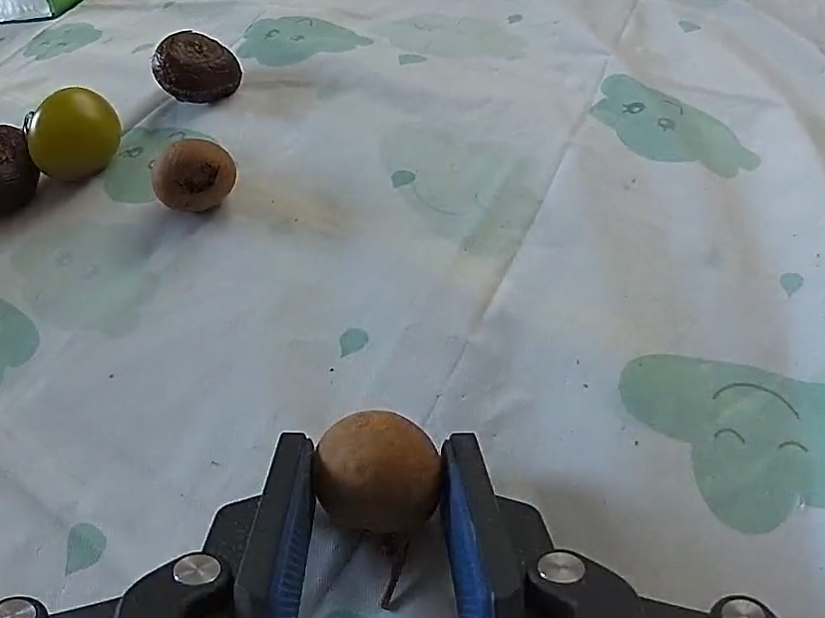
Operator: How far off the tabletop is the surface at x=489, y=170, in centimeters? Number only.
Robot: 0.0
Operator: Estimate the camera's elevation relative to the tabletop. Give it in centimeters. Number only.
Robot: 12.2
